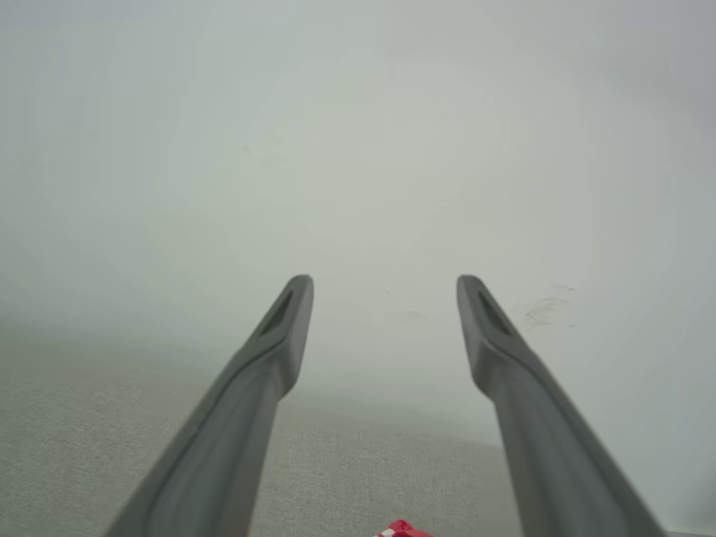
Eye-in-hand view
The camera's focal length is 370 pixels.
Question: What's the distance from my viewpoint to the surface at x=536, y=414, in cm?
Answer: I'd estimate 6.6cm.

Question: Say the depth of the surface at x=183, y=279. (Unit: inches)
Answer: Depth: 23.4in.

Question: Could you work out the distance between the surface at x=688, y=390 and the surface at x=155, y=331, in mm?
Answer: It comes to 892mm.

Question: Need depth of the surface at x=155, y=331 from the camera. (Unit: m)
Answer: I'd say 0.628m.

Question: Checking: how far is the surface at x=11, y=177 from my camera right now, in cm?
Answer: 57.6cm, roughly.

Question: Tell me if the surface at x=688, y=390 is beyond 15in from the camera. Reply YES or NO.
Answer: YES

